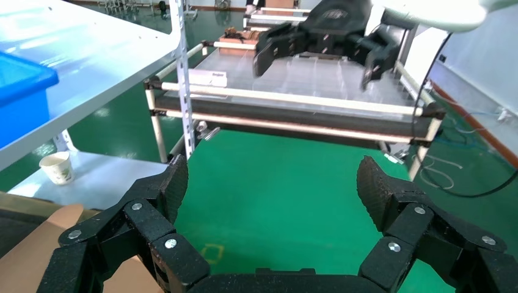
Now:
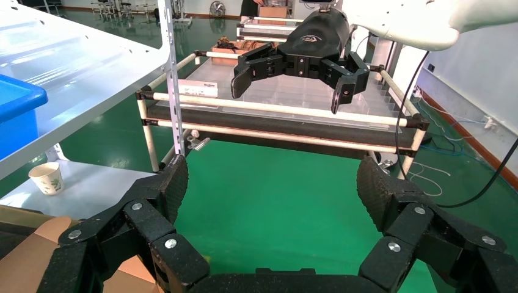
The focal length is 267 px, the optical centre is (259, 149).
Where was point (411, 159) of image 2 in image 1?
[426, 149]
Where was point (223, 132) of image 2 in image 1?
[232, 123]
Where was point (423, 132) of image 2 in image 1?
[439, 122]
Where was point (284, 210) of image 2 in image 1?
[297, 200]
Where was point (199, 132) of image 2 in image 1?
[207, 123]
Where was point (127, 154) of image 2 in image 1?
[135, 145]
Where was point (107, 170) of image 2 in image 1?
[116, 160]
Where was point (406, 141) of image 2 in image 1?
[420, 131]
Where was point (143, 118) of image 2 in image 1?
[152, 108]
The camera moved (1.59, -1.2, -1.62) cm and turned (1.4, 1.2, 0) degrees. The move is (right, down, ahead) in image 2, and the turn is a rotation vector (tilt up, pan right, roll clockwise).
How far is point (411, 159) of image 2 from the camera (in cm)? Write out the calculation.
Match in image 1: (426, 149)
Lens distortion: small
Without the rotation = (426, 149) rotated by (-1.4, -1.2, 0) degrees = (418, 155)
Disparity in x = 418 - 411 = 7 px, too small to triangulate
Depth ≈ 101.3 cm
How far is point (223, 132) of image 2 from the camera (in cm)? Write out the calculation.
Match in image 1: (232, 123)
Lens distortion: small
Without the rotation = (232, 123) rotated by (-1.4, -1.2, 0) degrees = (226, 130)
Disparity in x = 226 - 223 = 3 px, too small to triangulate
Depth ≈ 104.8 cm
